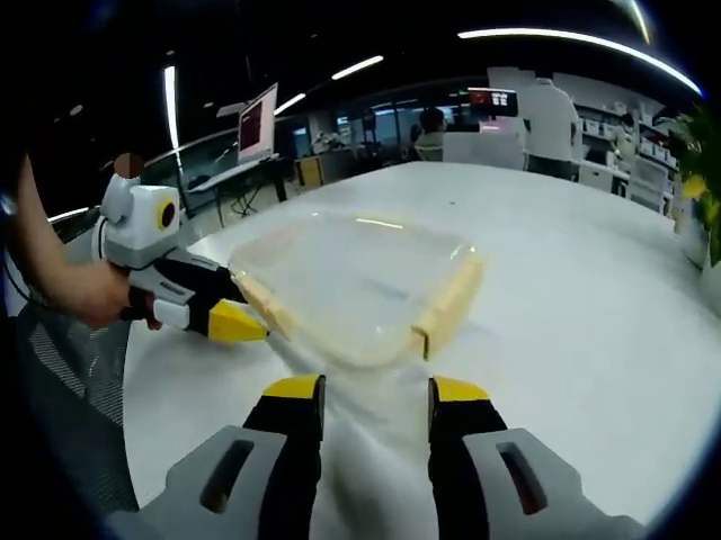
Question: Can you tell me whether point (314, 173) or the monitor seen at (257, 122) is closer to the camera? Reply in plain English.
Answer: The closer one is the monitor seen at (257, 122).

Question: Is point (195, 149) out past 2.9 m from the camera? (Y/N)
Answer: Y

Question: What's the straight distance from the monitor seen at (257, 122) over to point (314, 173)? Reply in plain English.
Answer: About 4.55 m, straight-line.

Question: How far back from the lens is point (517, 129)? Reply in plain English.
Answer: Close to 2.16 m.

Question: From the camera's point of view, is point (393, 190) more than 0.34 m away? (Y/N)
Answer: Y

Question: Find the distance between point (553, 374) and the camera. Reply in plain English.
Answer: Looks like 0.12 m.

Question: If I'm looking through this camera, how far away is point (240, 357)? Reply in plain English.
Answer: 0.18 m, roughly.

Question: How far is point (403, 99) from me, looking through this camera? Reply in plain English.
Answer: The depth is 3.88 m.

